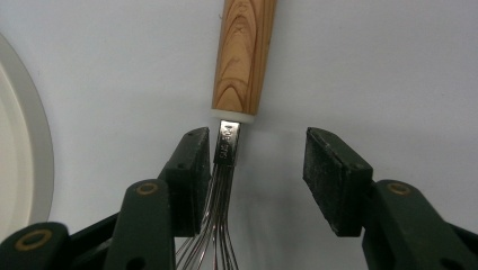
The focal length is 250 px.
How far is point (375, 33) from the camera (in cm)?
11.2
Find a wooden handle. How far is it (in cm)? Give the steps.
Position in the image: (248, 15)
Opposite edges: (219, 50), (266, 58)
Size in the image = √((266 − 219)² + (58 − 50)²) = 48 px
Physical size ≈ 2.0 cm
Distance from the camera = focal length × physical size / size in the image = 250 × 2.0 / 48 = 10.4 cm
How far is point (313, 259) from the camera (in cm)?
12.7
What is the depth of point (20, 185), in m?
0.138
